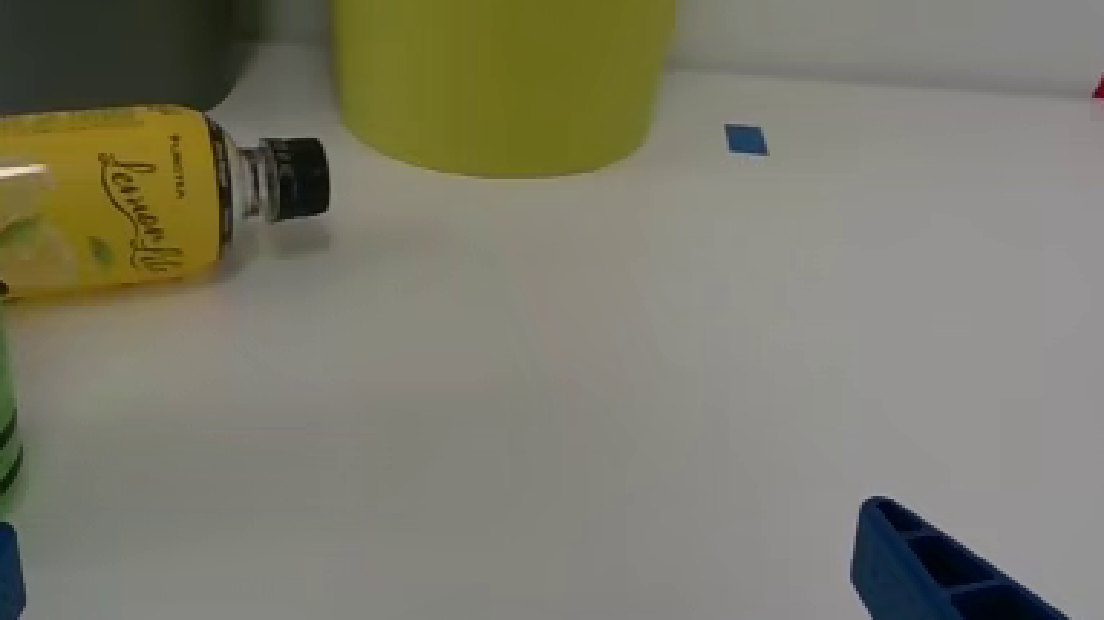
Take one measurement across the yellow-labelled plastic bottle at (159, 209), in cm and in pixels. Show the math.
Actual span: about 6.2 cm
Endpoints: (148, 107), (167, 279)
Span in pixels = sqrt((167 - 148)^2 + (279 - 107)^2) = 173 px
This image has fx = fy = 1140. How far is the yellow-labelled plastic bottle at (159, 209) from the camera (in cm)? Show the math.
Depth = focal length * actual span / span in pixels = 1140 * 6.2 / 173 = 40.9 cm
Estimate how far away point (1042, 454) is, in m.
0.36
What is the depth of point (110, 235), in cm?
38.9
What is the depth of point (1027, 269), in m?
0.47
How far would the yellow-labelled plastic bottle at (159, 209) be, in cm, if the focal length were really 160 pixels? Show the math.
Depth = focal length * actual span / span in pixels = 160 * 6.2 / 173 = 5.7 cm
